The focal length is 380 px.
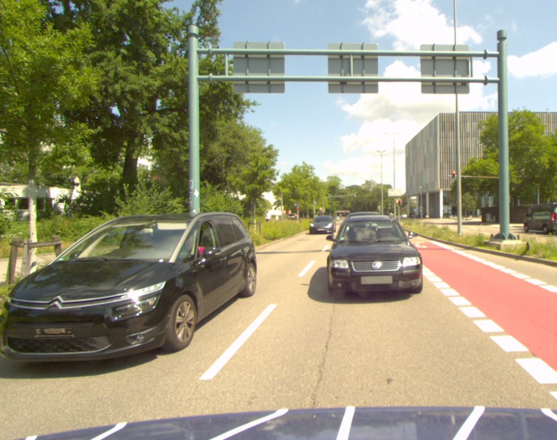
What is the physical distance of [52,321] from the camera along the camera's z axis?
4135 millimetres

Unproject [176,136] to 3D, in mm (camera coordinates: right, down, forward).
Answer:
(-5657, -4845, 23797)

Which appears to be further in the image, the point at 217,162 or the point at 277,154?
the point at 277,154

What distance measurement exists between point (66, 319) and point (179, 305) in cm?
109

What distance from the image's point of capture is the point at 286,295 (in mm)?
7969

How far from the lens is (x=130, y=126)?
24.7m

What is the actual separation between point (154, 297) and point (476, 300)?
208 inches

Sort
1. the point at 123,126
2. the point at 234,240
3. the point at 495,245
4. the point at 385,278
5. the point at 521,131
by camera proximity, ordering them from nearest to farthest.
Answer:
1. the point at 385,278
2. the point at 234,240
3. the point at 495,245
4. the point at 123,126
5. the point at 521,131

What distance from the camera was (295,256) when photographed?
1518 cm

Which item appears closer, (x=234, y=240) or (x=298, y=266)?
(x=234, y=240)

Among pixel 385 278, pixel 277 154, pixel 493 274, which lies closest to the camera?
pixel 385 278

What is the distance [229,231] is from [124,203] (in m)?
19.6

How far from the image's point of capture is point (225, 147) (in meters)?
36.7

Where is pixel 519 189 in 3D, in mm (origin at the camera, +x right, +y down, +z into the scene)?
(33286, -4204, 47434)

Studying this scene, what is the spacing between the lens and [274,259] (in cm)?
1438

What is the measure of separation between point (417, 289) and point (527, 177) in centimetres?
5443

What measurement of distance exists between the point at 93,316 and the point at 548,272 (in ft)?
30.9

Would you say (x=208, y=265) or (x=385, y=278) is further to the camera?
(x=385, y=278)

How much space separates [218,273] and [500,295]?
513cm

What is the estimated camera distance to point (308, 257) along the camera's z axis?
14659 millimetres

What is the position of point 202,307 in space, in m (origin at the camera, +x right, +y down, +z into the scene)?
(-0.96, 1.19, 5.50)

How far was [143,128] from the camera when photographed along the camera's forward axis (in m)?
23.2

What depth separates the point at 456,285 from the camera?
7.69 m
